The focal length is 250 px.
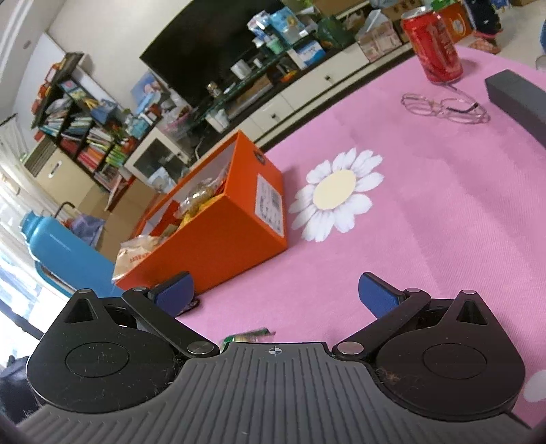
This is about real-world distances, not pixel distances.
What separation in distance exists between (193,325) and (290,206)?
22.0 centimetres

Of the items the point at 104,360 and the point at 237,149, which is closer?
the point at 104,360

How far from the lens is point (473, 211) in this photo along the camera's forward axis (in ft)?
0.557

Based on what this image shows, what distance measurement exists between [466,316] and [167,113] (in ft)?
6.545

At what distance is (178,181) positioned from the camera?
1.898 meters

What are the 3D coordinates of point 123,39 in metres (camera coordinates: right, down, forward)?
(-1.366, -1.538, 1.526)

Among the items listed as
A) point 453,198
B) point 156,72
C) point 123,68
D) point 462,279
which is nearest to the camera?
point 462,279

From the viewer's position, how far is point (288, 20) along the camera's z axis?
3.989 feet

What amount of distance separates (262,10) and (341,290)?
1766 mm

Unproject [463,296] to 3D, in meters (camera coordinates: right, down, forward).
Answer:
(0.069, 0.030, 0.072)

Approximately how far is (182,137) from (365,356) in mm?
1904

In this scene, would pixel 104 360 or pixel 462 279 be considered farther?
pixel 462 279

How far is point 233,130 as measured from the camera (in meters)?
1.537

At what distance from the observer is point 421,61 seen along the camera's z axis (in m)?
0.284

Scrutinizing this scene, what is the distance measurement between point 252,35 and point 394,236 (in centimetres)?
171.8

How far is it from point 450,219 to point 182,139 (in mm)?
1852

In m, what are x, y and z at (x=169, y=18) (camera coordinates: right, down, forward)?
(-0.896, -1.601, 1.478)

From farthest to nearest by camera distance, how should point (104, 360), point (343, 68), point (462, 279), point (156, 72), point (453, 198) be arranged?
1. point (156, 72)
2. point (343, 68)
3. point (453, 198)
4. point (462, 279)
5. point (104, 360)

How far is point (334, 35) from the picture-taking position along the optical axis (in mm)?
1147

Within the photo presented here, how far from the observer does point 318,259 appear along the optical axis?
0.259 meters

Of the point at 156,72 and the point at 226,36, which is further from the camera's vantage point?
the point at 156,72

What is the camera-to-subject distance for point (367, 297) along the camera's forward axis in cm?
11.8

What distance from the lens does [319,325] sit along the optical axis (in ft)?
0.681
